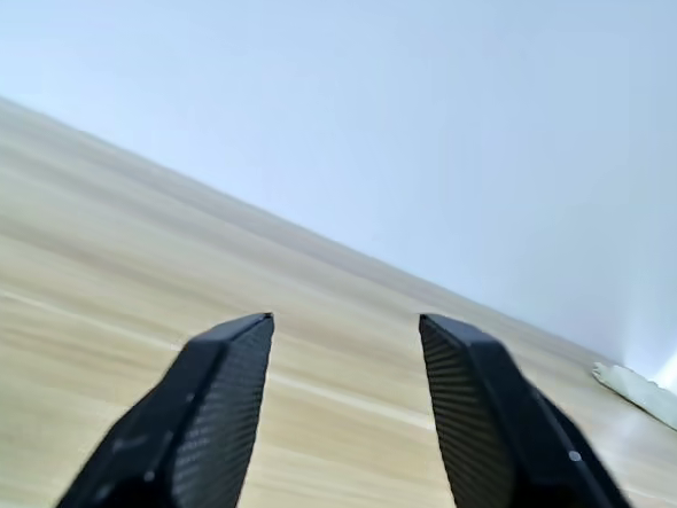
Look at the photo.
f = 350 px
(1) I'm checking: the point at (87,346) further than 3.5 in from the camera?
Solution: yes
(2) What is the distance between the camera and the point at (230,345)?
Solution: 2.8 in
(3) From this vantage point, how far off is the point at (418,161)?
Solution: 22.6 in
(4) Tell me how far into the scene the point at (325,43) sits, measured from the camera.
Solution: 19.9 in
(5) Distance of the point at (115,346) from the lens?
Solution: 7.9 in
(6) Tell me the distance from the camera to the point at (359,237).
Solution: 24.2 in
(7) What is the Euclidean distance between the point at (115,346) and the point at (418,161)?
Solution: 19.7 in
